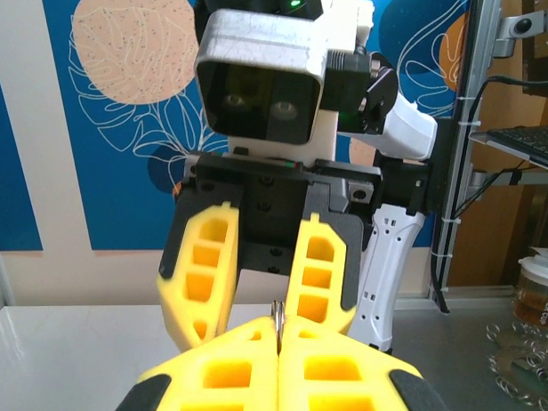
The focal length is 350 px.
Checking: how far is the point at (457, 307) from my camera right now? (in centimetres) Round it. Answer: 79 centimetres
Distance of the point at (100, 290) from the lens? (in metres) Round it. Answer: 0.83 metres
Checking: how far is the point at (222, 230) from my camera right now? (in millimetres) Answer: 145 millimetres
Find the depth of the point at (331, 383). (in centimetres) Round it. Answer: 6 centimetres
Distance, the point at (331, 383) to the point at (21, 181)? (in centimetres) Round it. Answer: 88 centimetres
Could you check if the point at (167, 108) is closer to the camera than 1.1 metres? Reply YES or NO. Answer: YES
